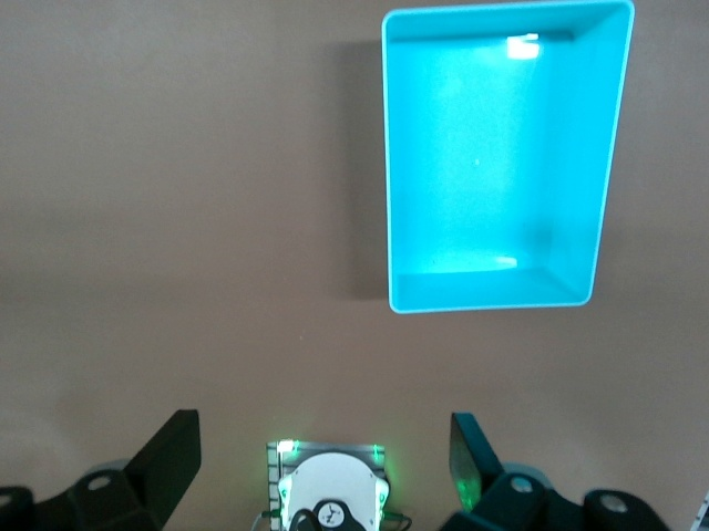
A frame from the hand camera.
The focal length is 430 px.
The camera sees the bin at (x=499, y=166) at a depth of 0.559 metres.
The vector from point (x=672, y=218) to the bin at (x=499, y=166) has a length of 0.256 metres.
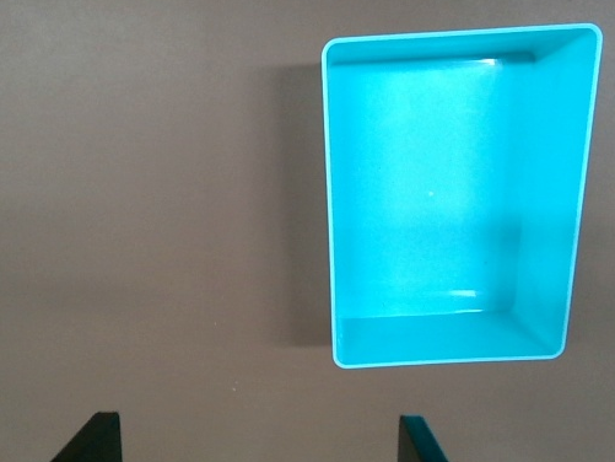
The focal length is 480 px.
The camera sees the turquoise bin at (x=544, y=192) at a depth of 0.509 metres.
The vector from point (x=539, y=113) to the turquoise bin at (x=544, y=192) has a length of 0.083 metres.
